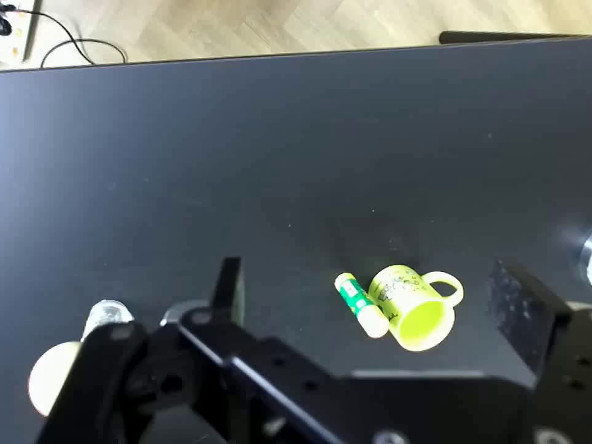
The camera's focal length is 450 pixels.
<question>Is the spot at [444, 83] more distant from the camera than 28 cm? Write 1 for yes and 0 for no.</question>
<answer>1</answer>
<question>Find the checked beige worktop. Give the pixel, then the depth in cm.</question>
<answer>Checked beige worktop not found.</answer>
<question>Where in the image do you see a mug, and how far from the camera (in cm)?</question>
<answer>[407, 300], 61.1 cm</answer>
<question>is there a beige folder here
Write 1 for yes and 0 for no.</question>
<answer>0</answer>
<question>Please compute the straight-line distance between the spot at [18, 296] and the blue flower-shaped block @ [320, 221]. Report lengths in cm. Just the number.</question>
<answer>Not in frame.</answer>
